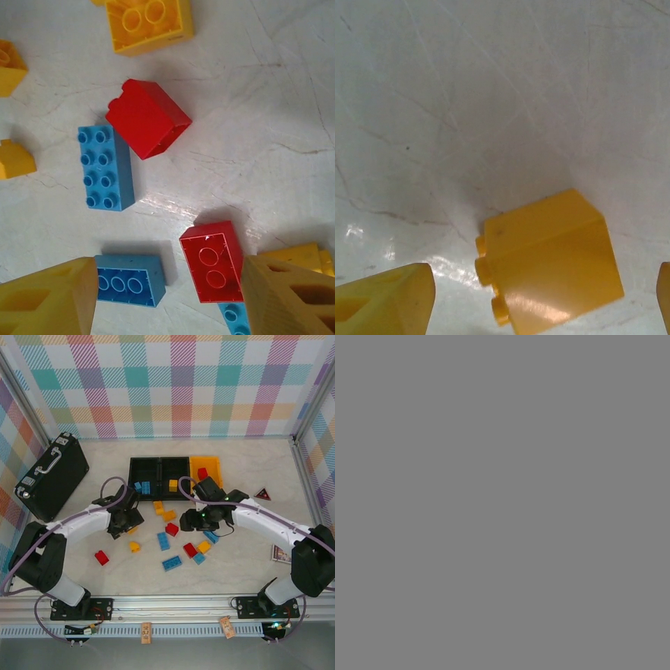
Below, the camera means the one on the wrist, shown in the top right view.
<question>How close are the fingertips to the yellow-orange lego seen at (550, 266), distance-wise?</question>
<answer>0.5 centimeters.</answer>
